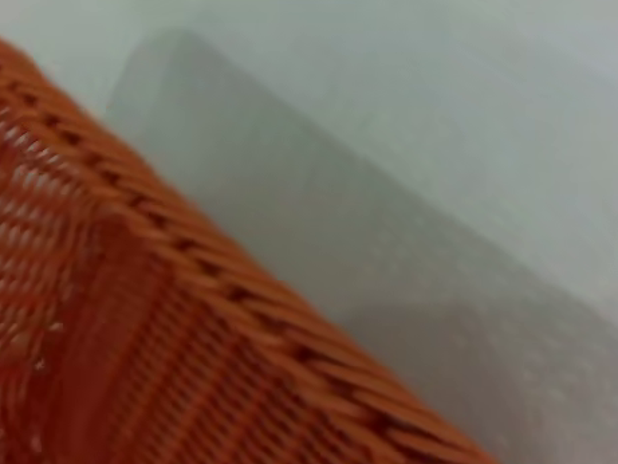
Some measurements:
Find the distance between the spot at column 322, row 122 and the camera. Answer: Looks like 30.6 centimeters.
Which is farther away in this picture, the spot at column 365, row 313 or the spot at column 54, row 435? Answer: The spot at column 54, row 435 is more distant.
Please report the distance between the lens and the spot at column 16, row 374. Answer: The spot at column 16, row 374 sits about 35.1 centimeters away.
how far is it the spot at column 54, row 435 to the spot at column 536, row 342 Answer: They're about 21.3 centimeters apart.
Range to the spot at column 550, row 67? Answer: About 25.5 centimeters from the camera.
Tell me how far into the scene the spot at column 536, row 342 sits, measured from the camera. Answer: About 24.4 centimeters.
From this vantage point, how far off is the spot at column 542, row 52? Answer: Depth: 25.7 centimeters.
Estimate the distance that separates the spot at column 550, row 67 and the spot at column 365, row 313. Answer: About 9.9 centimeters.
